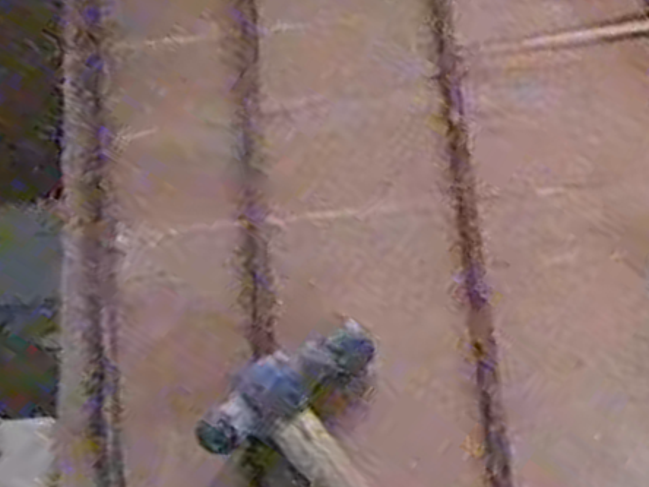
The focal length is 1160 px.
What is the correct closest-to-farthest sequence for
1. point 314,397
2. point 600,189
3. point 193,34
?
point 314,397 < point 600,189 < point 193,34

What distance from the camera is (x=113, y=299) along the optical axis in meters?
0.65

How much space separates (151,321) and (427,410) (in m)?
0.15

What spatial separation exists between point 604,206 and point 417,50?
0.509 feet

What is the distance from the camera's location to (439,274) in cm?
65.0

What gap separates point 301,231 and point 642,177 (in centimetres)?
20.8

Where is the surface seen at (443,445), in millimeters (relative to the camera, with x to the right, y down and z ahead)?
(62, 103, 604)

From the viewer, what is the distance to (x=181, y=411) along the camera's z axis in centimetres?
62.3

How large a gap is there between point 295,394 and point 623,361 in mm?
180

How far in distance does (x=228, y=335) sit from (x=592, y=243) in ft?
0.70

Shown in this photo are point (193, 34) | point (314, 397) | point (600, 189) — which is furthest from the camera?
point (193, 34)

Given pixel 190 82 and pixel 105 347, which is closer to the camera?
pixel 105 347

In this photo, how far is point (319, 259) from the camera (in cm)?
64.6

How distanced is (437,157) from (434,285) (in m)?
0.08

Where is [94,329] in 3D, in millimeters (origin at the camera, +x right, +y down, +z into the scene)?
(-122, 45, 646)

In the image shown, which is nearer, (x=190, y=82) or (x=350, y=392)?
(x=350, y=392)

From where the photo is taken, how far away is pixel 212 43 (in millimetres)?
758

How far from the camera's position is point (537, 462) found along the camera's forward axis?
602 mm

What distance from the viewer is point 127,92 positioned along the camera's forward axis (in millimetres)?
727

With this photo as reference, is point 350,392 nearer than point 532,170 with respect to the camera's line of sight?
Yes

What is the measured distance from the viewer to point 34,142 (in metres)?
0.67

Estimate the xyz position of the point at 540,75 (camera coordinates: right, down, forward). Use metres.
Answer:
(0.138, -0.108, 0.733)

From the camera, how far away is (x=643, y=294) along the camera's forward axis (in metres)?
0.65
